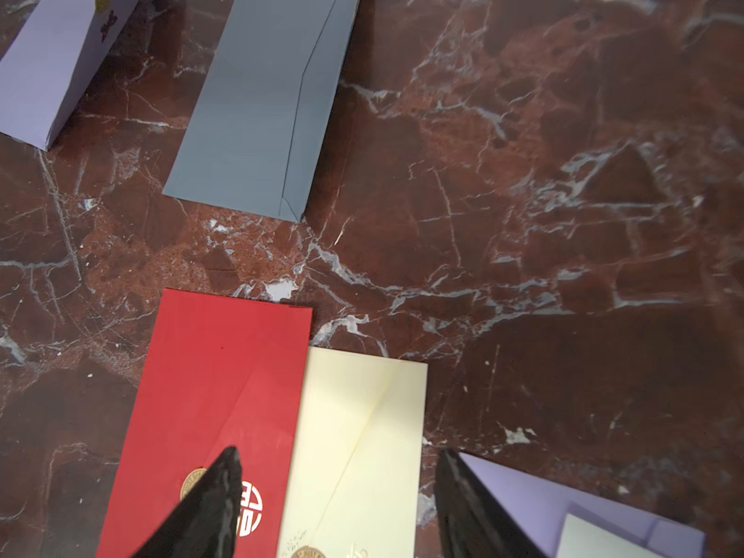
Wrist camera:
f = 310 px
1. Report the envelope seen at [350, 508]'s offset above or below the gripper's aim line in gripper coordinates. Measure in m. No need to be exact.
down 0.09 m
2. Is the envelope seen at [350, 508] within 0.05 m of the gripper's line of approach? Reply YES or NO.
NO
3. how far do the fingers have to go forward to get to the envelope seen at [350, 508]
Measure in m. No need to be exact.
0.04 m
